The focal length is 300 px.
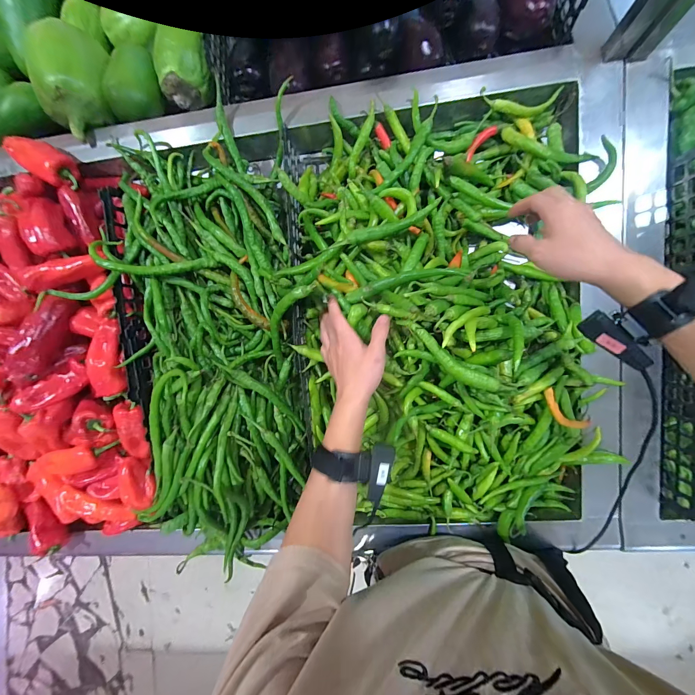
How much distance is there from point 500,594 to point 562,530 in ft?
1.01

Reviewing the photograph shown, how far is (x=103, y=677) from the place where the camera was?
138.1 centimetres

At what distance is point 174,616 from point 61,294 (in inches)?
63.81

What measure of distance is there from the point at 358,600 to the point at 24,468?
72.0cm

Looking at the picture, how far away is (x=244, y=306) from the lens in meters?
0.50

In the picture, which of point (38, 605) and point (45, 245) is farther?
point (38, 605)

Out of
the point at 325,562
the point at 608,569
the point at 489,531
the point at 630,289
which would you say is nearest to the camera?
the point at 630,289

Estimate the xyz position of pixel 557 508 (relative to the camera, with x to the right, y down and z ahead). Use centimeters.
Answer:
(39.8, 30.4, 57.6)

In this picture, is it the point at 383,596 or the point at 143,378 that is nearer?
the point at 383,596

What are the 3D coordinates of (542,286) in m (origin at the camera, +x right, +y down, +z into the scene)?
(0.342, -0.106, 0.535)

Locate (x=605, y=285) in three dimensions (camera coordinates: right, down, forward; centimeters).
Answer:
(25.6, -6.2, 30.3)

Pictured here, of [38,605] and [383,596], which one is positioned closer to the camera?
[383,596]

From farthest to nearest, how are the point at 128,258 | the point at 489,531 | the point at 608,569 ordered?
the point at 608,569
the point at 489,531
the point at 128,258

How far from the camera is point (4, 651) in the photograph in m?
1.45

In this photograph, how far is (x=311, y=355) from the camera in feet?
1.61

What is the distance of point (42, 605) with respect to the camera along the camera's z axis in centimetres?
142.8

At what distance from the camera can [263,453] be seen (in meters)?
0.54

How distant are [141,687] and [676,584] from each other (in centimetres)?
236.3

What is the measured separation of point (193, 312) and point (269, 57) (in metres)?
0.46

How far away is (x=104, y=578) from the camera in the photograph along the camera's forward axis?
4.607 ft

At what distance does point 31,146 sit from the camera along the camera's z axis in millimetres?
496

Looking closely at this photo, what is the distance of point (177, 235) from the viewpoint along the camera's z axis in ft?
1.68

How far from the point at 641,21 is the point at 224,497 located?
925 millimetres
